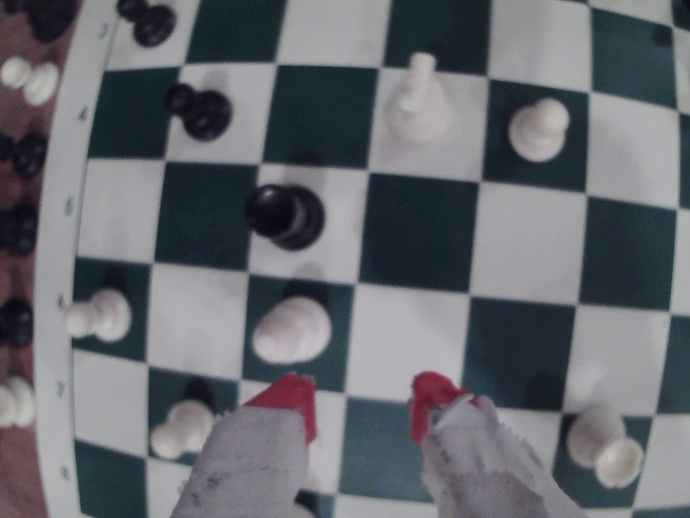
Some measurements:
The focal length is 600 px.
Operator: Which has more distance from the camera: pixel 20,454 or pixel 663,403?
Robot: Pixel 20,454
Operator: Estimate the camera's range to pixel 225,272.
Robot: Approximately 0.204 m
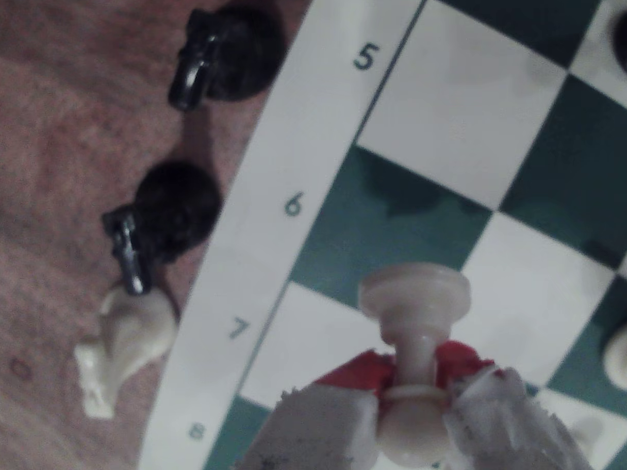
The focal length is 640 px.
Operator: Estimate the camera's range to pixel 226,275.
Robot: Approximately 0.157 m
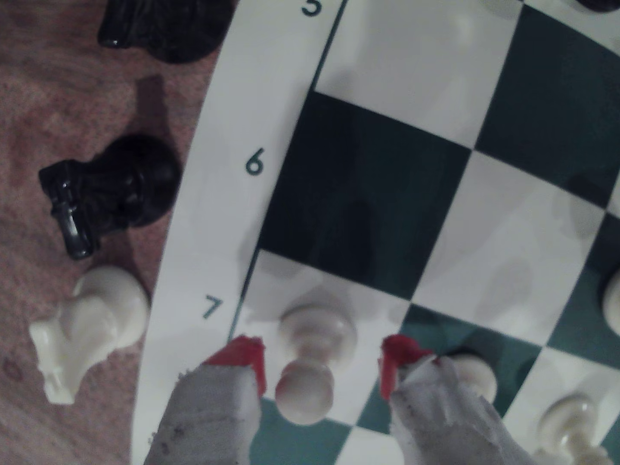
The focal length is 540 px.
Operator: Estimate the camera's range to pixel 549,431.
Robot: Approximately 0.121 m
